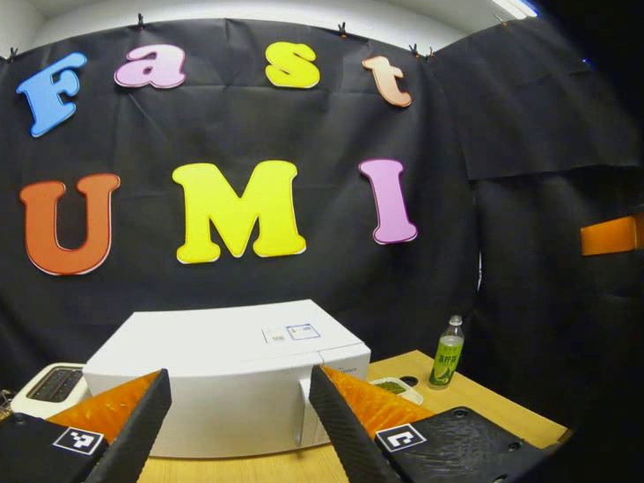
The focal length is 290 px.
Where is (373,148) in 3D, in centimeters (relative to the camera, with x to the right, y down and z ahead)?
(18.0, -33.4, 85.5)

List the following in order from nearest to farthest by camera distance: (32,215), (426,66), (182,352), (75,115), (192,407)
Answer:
1. (192,407)
2. (182,352)
3. (32,215)
4. (75,115)
5. (426,66)

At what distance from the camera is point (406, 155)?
882 mm

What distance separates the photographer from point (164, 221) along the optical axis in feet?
1.985

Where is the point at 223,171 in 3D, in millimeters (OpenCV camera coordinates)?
(-247, -210, 673)

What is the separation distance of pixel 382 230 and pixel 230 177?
0.467m

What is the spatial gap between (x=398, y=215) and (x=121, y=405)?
0.865 m

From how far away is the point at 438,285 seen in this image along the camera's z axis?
0.880m

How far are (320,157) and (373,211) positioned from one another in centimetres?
23.5

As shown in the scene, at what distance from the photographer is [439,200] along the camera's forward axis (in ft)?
2.949

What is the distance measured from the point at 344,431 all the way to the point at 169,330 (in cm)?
40.4

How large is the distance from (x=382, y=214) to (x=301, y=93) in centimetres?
48.7

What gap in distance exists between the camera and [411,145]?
2.915ft

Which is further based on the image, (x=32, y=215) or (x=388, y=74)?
(x=388, y=74)

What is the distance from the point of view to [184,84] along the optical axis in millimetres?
625

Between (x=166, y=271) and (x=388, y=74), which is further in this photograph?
(x=388, y=74)

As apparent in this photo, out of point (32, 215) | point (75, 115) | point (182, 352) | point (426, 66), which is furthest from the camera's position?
point (426, 66)

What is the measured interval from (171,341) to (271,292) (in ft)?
1.275

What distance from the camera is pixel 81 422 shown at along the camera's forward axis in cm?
5.3

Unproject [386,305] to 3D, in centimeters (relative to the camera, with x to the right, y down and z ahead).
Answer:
(20.7, 21.7, 83.4)

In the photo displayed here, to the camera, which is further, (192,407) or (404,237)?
(404,237)

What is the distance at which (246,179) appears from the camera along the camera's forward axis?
2.303 feet

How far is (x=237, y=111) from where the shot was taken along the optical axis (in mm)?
696
